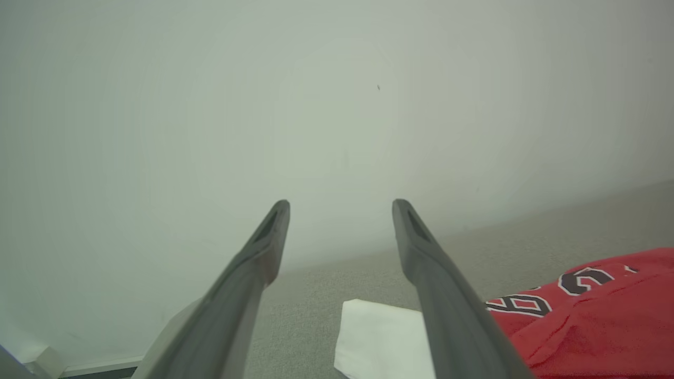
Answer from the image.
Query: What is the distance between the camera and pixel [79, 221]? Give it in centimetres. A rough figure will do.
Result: 51 cm
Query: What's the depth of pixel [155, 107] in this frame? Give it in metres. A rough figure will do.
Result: 0.45 m
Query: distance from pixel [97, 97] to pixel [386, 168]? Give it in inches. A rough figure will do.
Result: 22 in
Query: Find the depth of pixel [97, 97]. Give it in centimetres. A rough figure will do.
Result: 44 cm
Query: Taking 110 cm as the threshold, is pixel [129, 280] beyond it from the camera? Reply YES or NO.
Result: NO
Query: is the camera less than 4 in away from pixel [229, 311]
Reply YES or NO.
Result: YES
